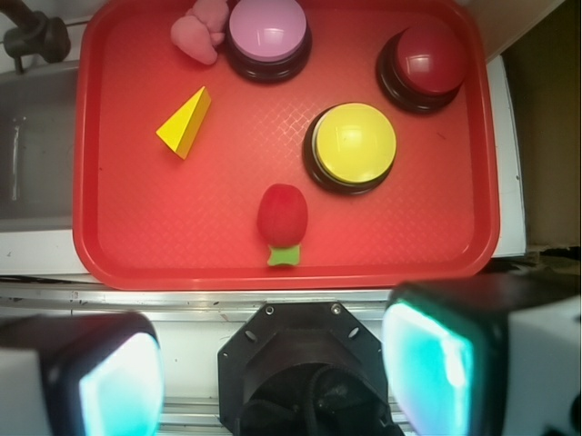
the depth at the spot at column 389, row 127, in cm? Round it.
26 cm.
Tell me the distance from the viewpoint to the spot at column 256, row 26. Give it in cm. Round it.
That's 25 cm.
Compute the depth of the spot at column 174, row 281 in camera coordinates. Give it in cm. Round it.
Looks like 27 cm.
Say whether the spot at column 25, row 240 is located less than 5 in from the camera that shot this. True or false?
false
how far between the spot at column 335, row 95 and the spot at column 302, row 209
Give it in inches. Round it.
Somewhere around 5 in.
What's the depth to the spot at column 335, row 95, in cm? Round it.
About 29 cm.
